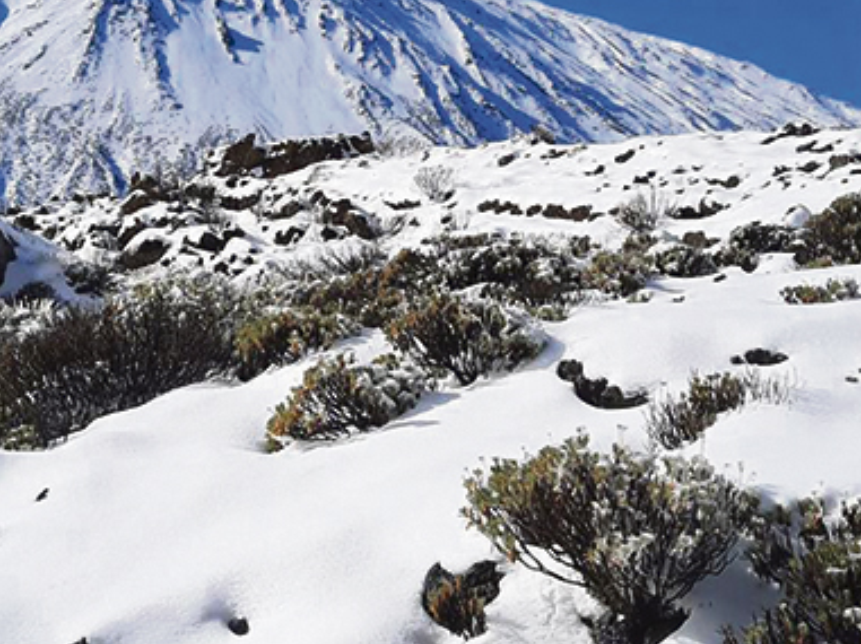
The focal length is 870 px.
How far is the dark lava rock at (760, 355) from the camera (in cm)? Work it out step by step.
Edges: (734, 355), (787, 360)
Physical size ≈ 34.8 cm
Size in the image = √((787 − 734)² + (360 − 355)²) = 53 px
Distance = focal length × physical size / size in the image = 870 × 34.8 / 53 = 571.2 cm
